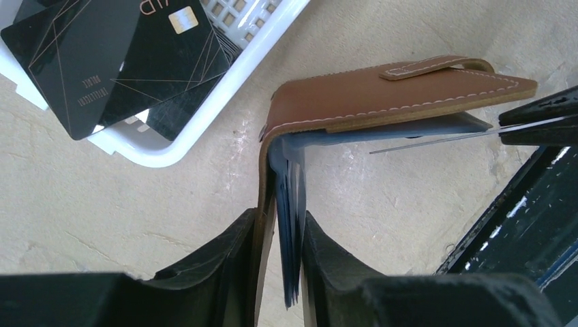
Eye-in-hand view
Sweeping your eyes across from the left edge, would the white tray at (145, 148) be seen after or before the midpoint? Answer: before
Nudging the black card at (113, 54) so it sits further from the image's vertical centre line means moving it which way, left or right? Answer: left
Swiping the black card at (113, 54) away from the gripper: left or right, from the camera's view? Answer: left
